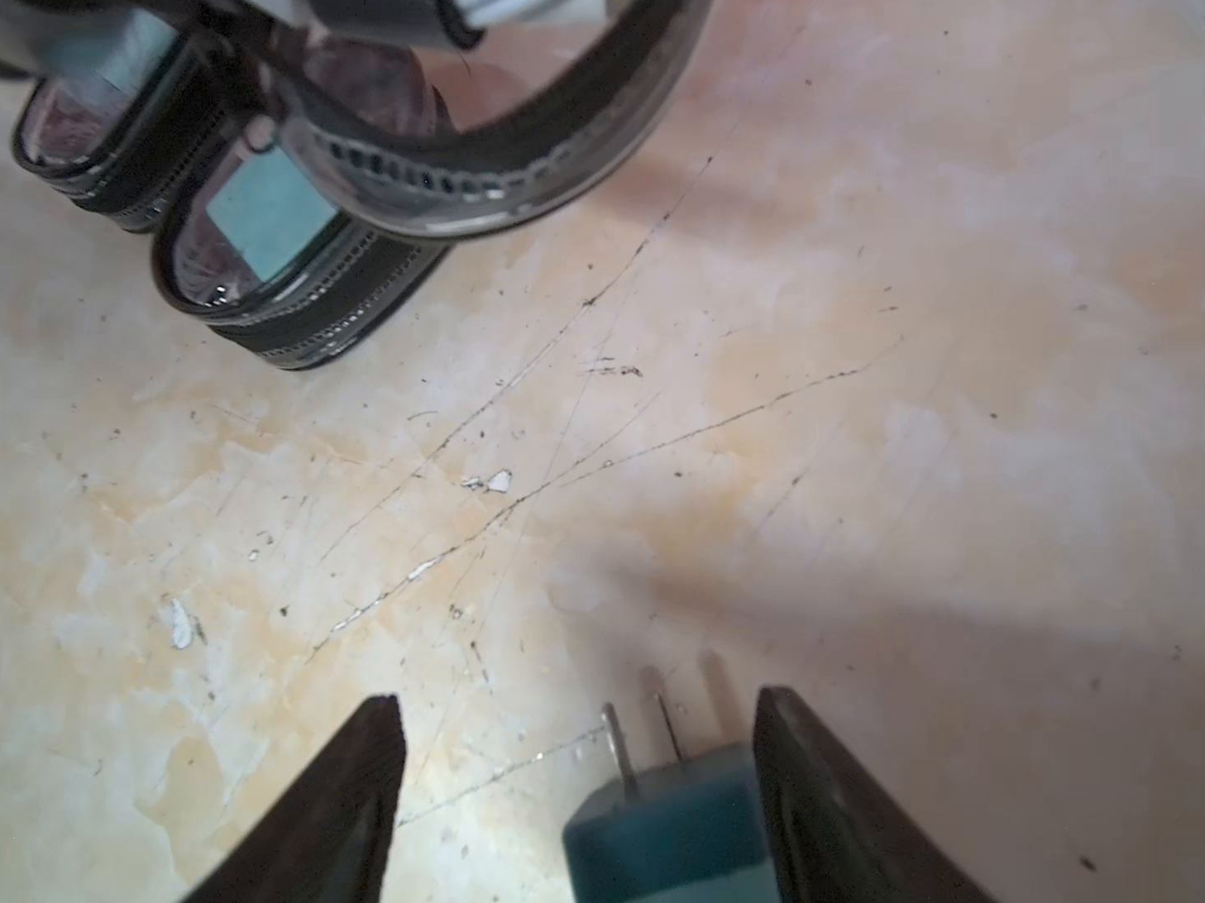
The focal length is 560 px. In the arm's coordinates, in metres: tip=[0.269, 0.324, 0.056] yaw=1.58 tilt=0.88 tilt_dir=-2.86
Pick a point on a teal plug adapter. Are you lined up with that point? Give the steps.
Teal plug adapter: at (676, 829)
Spot straight below the gripper: (631, 717)
Offset right in the image ~ 0.013 m
Offset up in the image ~ -0.015 m
Image right, in the arm's axes = (cos(yaw), sin(yaw)) = (cos(1.58), sin(1.58)) = (-0.009, 1.000)
Image up, in the arm's axes = (-sin(yaw), cos(yaw)) = (-1.000, -0.009)
Move = offset right * image right + offset up * image up = 0.013 * (-0.009, 1.000) + (-0.015) * (-1.000, -0.009) = (0.015, 0.013) m
Target = tip + move = (0.269, 0.324) + (0.015, 0.013) = (0.284, 0.337) m
Length of the move = sqrt(0.015**2 + 0.013**2) = 0.01985 m
Lined up (within 0.02 m)? 0.01985 < 0.02, so yes
